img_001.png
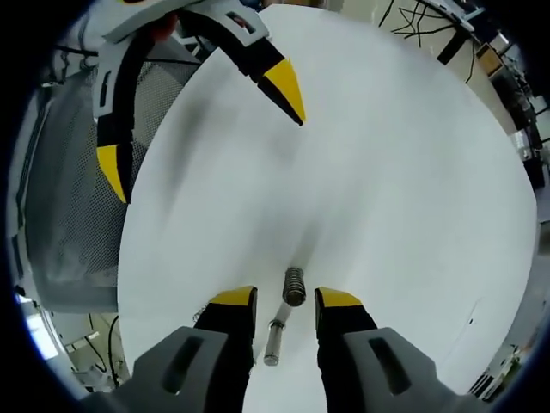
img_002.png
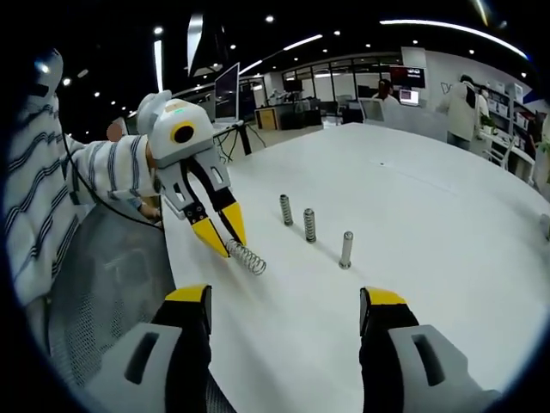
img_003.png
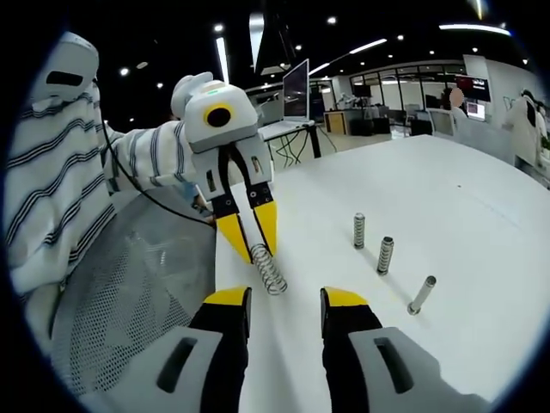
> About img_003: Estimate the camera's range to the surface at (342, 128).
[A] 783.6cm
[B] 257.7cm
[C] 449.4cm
[C] 449.4cm
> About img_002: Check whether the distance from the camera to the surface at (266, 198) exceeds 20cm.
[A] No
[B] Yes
[B] Yes
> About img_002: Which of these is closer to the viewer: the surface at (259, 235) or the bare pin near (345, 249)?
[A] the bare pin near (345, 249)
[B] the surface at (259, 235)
[A] the bare pin near (345, 249)
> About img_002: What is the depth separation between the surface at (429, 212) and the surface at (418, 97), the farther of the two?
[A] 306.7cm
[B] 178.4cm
[B] 178.4cm
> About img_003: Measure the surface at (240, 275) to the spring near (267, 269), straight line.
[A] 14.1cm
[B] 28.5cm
[A] 14.1cm
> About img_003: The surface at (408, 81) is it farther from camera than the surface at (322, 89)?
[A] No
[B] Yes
[A] No
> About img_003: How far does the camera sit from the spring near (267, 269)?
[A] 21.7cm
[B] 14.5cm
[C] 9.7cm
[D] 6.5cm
[B] 14.5cm
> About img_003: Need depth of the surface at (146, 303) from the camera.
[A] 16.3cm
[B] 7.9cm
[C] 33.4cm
[A] 16.3cm
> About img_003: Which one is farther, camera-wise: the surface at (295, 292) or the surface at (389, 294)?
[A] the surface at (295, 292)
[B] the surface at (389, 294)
[A] the surface at (295, 292)
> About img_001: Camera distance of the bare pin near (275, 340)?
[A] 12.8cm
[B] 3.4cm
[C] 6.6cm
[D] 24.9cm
[A] 12.8cm
